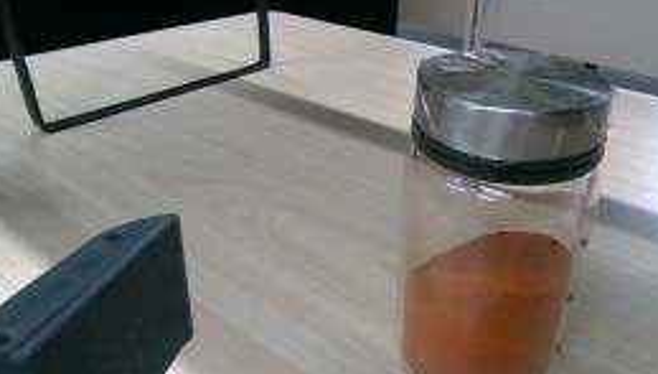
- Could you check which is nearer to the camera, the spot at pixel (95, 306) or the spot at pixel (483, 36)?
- the spot at pixel (95, 306)
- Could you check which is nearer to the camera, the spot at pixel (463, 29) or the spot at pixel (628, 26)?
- the spot at pixel (628, 26)
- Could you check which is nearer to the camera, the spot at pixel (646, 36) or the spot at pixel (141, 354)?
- the spot at pixel (141, 354)
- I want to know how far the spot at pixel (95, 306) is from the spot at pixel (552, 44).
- 1.74m
